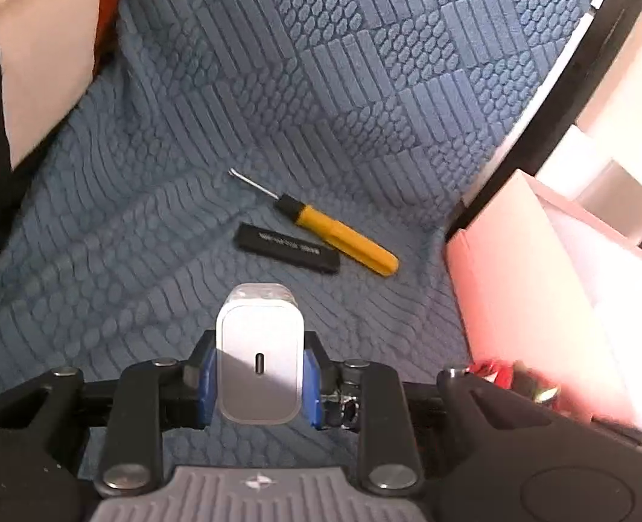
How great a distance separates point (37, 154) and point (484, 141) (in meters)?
0.365

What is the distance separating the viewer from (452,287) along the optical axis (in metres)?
0.416

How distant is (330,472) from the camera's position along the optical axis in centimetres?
6.4

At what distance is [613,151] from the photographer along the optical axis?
1.365 ft

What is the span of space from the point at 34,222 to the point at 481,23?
1.179 ft

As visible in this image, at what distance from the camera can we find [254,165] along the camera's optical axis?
376mm

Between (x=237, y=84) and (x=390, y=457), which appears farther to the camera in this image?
(x=237, y=84)

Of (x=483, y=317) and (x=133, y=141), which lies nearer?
(x=133, y=141)

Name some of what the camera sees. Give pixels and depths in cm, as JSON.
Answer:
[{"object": "yellow-handled screwdriver", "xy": [335, 232], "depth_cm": 36.3}, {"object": "grey charger block", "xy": [259, 362], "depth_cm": 12.3}, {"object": "blue quilted cover", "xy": [323, 39], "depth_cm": 32.3}]

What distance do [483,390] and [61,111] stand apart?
29.8cm

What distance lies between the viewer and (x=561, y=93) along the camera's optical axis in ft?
1.234

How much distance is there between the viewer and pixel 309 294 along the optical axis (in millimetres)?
327

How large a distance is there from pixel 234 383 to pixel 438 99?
0.319 meters

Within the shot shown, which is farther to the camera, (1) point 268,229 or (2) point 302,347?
(1) point 268,229

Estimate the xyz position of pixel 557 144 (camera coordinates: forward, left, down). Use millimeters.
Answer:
(392, -237, -109)

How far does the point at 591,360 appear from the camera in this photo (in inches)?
10.64

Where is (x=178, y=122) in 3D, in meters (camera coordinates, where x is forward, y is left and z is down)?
(0.337, 0.112, -0.111)

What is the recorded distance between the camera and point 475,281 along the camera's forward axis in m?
0.399
